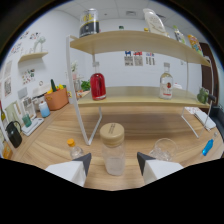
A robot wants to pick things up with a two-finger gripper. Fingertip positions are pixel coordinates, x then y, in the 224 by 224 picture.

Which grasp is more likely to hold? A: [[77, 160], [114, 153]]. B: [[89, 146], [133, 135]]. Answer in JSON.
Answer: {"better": "B", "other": "finger_hits_object"}

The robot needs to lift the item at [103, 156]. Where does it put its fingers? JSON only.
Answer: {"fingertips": [[96, 144], [130, 141]]}

